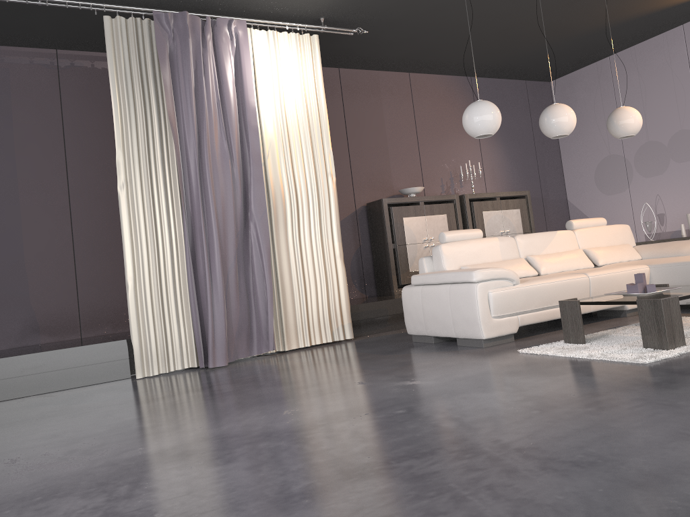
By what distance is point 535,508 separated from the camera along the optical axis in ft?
4.77

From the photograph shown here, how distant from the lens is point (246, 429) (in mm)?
2566

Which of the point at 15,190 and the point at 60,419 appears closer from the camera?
the point at 60,419

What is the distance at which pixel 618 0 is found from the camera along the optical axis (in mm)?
5990

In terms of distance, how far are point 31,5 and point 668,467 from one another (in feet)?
17.0

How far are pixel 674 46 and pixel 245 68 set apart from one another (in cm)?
517

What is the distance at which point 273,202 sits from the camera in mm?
5165

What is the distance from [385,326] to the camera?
18.8ft

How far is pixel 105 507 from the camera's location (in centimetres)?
182

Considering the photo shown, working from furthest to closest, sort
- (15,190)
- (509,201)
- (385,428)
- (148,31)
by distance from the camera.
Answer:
(509,201) → (15,190) → (148,31) → (385,428)

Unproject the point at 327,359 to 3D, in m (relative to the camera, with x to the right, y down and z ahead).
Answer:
(-0.13, 0.95, 4.35)

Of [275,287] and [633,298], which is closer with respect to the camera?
[633,298]

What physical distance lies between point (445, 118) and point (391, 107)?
83 cm

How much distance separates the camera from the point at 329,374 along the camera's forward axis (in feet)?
12.2

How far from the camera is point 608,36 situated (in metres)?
7.03

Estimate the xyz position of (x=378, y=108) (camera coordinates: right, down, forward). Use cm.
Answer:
(40, -146, 721)

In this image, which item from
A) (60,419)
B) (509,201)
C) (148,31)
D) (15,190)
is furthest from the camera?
(509,201)

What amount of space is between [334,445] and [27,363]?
10.2ft

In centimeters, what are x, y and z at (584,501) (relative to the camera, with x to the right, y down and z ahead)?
(59, 67, 146)

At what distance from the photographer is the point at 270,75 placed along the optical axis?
5.32 m

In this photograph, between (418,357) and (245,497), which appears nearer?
(245,497)

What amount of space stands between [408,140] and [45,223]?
4145 mm

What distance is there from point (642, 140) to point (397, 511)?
717 cm
